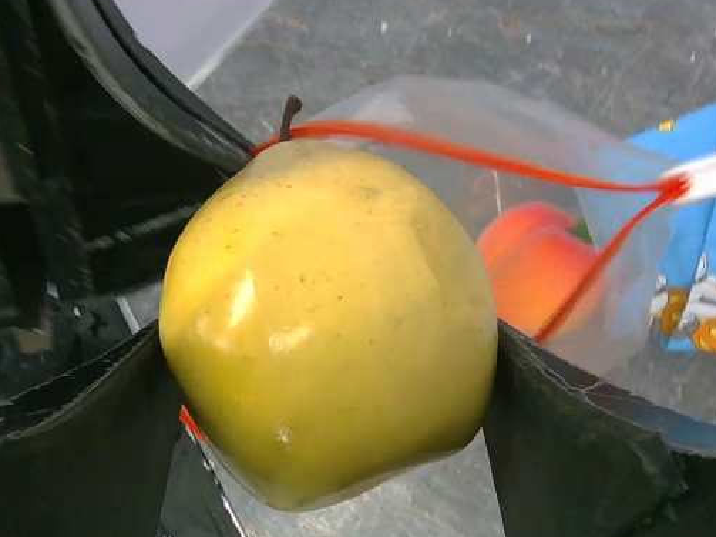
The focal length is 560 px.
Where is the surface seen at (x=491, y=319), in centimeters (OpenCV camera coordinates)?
(2.8, 1.1, 11.8)

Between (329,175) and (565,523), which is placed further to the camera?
(329,175)

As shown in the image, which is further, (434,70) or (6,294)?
(434,70)

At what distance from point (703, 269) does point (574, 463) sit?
1.053ft

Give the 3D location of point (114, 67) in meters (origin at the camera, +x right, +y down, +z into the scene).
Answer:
(-0.053, -0.044, 0.118)

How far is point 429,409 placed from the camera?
10.4 cm

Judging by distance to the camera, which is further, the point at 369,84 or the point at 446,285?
the point at 369,84

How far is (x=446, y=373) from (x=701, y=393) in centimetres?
30.2

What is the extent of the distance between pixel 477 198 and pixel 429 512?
0.227 meters

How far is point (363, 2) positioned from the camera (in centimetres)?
56.0

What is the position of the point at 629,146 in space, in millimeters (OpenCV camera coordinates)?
(193, -87, 398)

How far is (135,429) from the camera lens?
103 mm

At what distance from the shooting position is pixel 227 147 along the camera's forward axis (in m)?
0.156

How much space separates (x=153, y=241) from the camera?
16.5 centimetres

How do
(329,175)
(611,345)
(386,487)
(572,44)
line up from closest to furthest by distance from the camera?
(329,175) < (611,345) < (386,487) < (572,44)

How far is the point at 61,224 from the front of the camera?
0.446 feet

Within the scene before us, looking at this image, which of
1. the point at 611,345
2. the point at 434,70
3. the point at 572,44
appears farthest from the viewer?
the point at 434,70

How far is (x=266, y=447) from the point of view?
0.101 m

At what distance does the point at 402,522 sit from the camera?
37.9 centimetres

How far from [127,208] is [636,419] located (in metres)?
0.135

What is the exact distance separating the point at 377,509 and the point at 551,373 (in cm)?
32.3

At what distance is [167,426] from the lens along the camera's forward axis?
0.123 metres
